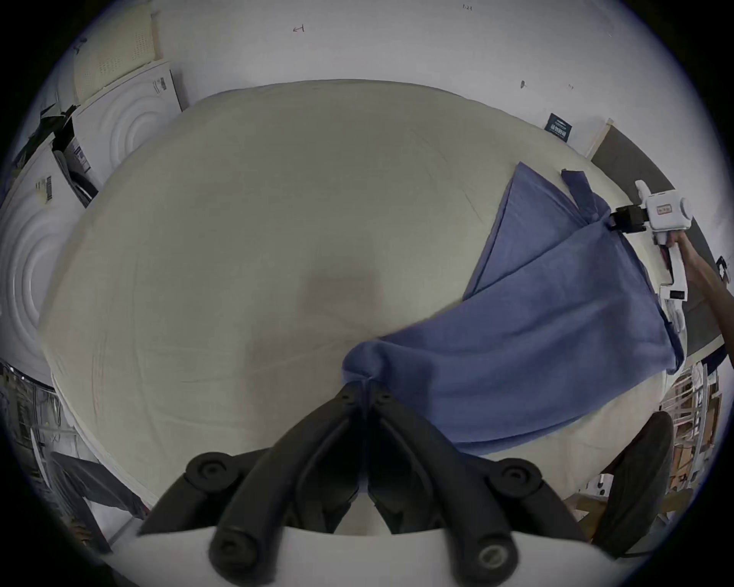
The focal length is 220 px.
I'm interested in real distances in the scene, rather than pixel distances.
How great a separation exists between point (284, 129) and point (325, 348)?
1.093 ft

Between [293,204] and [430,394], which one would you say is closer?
[430,394]

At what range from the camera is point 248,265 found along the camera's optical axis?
14.6 cm

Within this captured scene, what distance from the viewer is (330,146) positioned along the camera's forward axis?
0.228 meters

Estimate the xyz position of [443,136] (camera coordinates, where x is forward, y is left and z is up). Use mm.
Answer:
(278, -124, 257)

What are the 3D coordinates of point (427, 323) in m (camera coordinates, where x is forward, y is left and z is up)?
(0.136, -0.039, -0.019)

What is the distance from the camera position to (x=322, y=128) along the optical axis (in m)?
0.257

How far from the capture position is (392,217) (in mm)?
175

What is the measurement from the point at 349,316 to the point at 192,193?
0.243m

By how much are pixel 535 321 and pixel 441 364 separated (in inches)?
3.87

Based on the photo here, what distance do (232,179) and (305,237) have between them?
0.141m

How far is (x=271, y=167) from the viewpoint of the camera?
0.203 meters

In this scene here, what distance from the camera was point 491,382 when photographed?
12.8 cm

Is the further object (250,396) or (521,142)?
(521,142)

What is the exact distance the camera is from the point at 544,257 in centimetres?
17.4

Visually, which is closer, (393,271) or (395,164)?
(393,271)

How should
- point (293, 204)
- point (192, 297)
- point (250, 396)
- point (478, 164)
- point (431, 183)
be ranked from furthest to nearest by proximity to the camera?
point (478, 164), point (431, 183), point (293, 204), point (192, 297), point (250, 396)

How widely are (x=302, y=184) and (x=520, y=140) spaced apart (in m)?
0.564

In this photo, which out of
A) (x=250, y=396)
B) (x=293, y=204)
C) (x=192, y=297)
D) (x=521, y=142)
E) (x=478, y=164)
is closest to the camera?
(x=250, y=396)

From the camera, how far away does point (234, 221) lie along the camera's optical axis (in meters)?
0.164

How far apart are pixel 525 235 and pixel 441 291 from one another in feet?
0.454

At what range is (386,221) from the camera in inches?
6.76

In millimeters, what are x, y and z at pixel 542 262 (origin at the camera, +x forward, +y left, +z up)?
(171, -176, 32)
